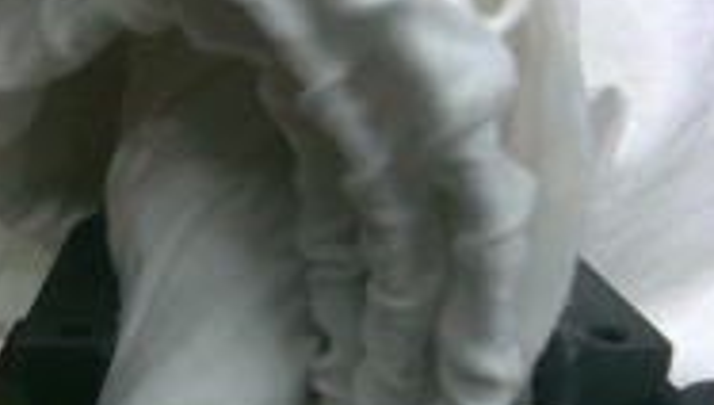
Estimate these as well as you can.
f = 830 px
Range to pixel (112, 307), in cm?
8
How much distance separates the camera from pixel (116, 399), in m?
0.07
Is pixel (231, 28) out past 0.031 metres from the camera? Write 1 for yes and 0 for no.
1
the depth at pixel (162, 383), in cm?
7
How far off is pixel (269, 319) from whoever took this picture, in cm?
7
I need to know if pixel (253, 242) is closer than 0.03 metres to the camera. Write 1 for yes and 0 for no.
0
